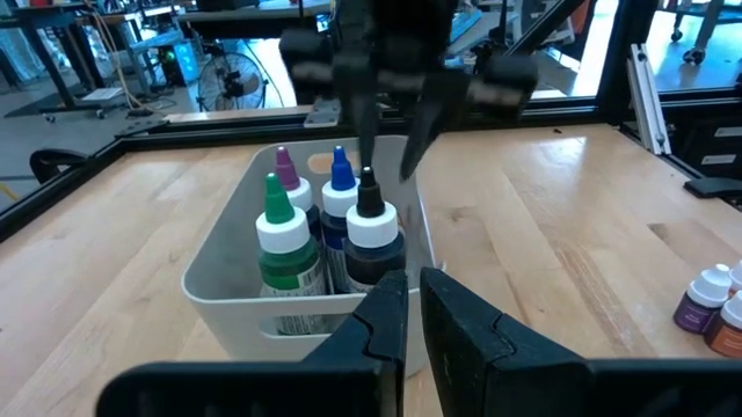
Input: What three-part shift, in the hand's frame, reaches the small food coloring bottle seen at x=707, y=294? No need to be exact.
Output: 19cm to the right, 7cm down and 10cm forward from the fingertips.
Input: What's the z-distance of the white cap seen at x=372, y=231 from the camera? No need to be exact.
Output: Approximately 19cm.
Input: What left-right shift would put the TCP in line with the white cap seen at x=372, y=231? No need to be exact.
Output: Should be 1cm to the left.
